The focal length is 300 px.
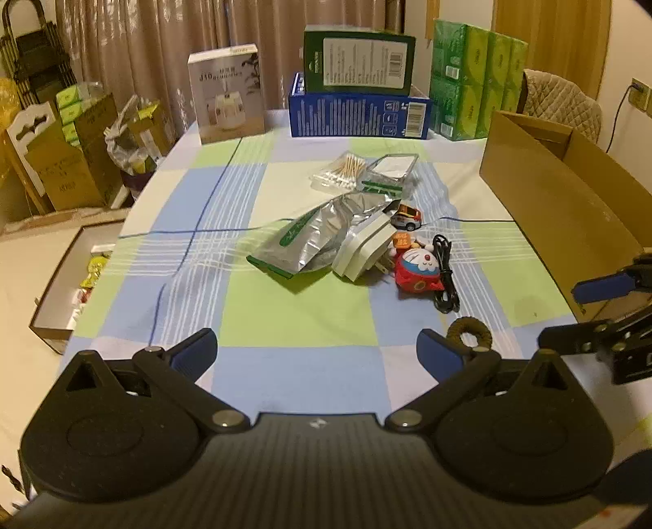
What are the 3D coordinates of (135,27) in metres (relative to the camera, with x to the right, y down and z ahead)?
(-0.943, -1.193, 1.011)

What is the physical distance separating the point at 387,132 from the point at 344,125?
89mm

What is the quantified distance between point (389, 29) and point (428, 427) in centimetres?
161.3

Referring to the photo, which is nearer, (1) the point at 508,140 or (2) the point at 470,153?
(1) the point at 508,140

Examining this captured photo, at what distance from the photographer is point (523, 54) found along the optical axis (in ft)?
1.56

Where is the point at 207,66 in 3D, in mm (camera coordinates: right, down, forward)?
(-204, -353, 454)

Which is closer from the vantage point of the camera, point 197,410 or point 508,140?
point 197,410

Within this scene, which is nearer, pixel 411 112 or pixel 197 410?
pixel 197 410

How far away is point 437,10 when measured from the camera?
743 mm

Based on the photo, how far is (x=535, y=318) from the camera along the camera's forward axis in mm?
273

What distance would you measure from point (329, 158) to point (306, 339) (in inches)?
13.66

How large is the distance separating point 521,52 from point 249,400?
844 millimetres

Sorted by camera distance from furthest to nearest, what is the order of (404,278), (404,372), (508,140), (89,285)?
(89,285)
(508,140)
(404,278)
(404,372)

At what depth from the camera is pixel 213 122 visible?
537mm

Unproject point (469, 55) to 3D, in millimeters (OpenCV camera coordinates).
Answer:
(301, -401, 449)

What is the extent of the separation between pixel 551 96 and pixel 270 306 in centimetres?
93.0

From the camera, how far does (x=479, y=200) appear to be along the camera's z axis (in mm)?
425

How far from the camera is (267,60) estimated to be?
1277mm

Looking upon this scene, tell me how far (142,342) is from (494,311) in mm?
368

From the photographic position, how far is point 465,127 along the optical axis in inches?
22.31

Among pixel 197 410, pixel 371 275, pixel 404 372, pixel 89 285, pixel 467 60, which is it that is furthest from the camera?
pixel 89 285

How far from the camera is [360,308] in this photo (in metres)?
0.29

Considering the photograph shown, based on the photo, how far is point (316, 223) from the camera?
0.33 metres
